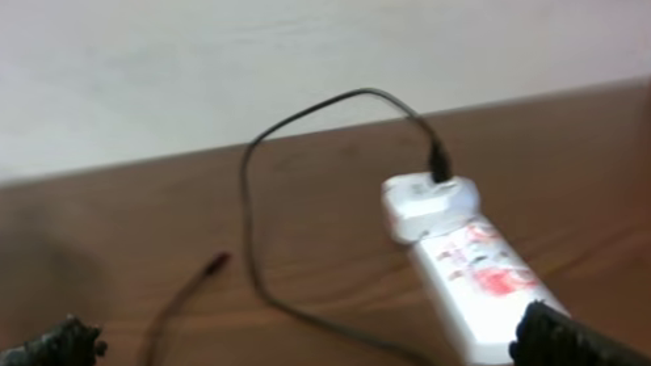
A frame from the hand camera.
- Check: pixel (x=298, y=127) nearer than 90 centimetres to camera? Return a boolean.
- True
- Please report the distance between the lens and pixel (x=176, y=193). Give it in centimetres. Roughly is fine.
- Approx. 51 centimetres.
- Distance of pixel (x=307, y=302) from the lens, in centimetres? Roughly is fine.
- Approx. 33 centimetres.
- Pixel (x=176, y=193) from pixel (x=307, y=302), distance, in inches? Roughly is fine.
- Approx. 10 inches.
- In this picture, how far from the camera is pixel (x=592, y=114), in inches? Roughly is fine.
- Approx. 21 inches.
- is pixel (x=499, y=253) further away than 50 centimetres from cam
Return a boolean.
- False
